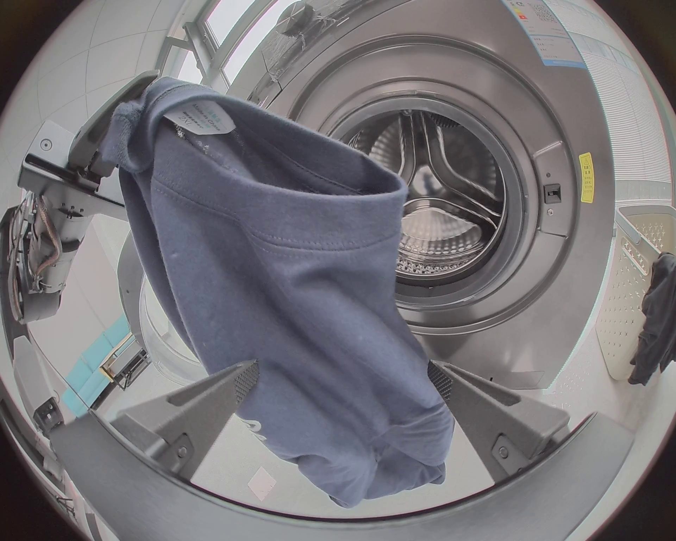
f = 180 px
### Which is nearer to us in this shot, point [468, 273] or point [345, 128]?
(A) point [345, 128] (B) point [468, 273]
(A)

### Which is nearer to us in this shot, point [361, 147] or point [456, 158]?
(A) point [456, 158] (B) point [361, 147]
(A)

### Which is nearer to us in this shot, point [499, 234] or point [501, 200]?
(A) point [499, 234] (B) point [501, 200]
(A)

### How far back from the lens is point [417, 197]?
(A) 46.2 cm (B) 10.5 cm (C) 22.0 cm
(A)

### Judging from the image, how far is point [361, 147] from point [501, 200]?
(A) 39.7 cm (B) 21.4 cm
(A)

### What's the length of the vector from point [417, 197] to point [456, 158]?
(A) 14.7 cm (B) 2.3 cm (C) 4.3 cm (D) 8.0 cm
(A)

